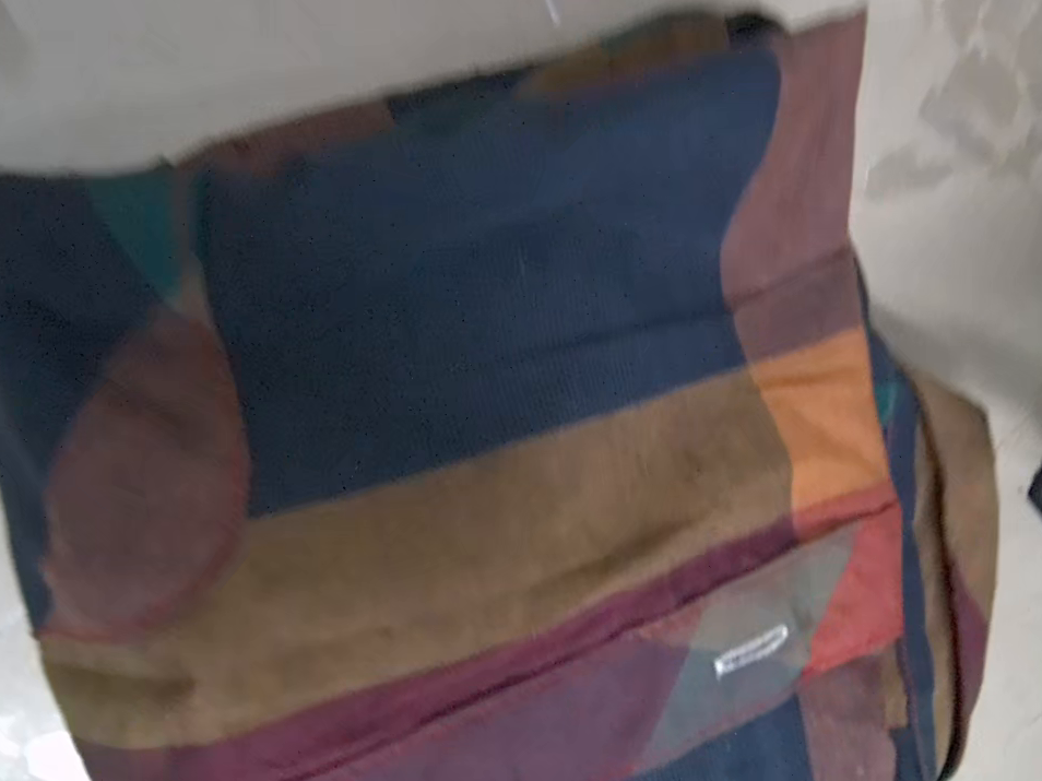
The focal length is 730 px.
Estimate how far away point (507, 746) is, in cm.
15.9
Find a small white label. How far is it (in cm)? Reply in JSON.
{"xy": [765, 640], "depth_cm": 18.1}
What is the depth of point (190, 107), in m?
0.17
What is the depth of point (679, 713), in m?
0.18
